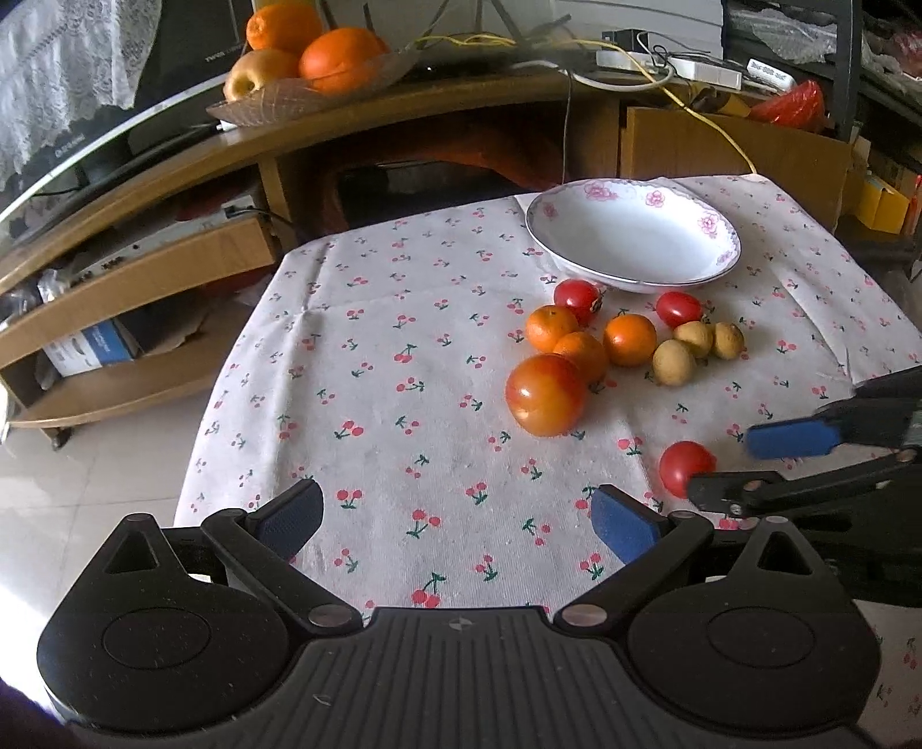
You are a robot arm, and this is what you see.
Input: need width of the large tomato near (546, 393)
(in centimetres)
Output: around 4.2 centimetres
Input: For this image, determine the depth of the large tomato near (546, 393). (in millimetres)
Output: around 210 millimetres
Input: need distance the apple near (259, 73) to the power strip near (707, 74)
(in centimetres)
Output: around 63.3 centimetres
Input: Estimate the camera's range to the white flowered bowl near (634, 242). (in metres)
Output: around 0.343 metres
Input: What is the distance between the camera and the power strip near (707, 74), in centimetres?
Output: around 45.3 centimetres
